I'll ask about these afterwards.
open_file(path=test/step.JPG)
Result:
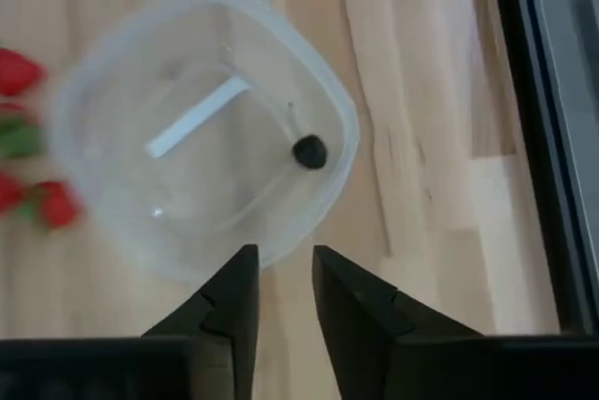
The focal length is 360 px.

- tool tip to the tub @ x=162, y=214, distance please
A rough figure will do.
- 167mm.
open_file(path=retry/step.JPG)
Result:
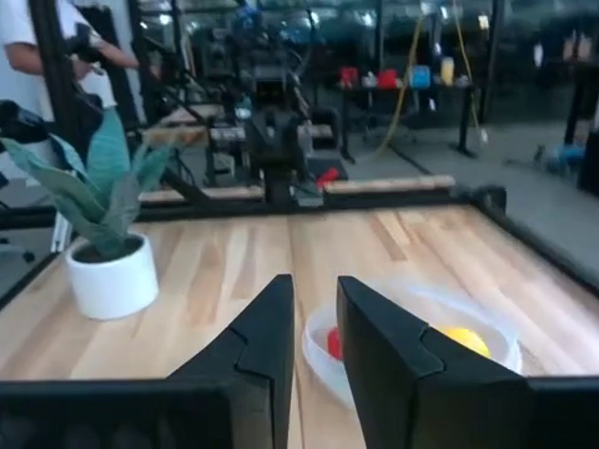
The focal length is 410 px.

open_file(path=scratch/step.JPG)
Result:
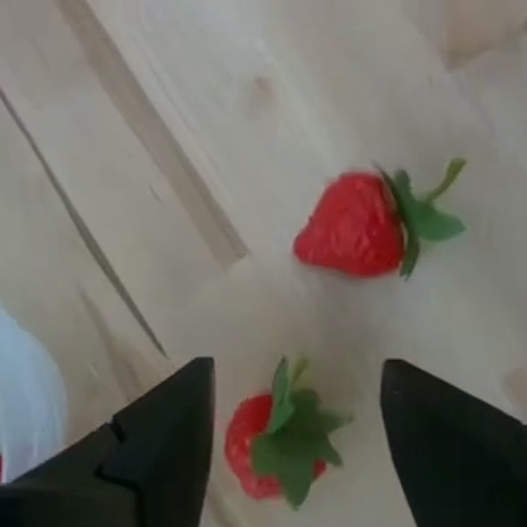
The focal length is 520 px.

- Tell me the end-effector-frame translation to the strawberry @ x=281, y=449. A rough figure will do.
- 3mm left, 34mm down and 21mm forward, gripper frame.
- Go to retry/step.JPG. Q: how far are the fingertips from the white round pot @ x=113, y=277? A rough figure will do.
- I'd put it at 414mm.
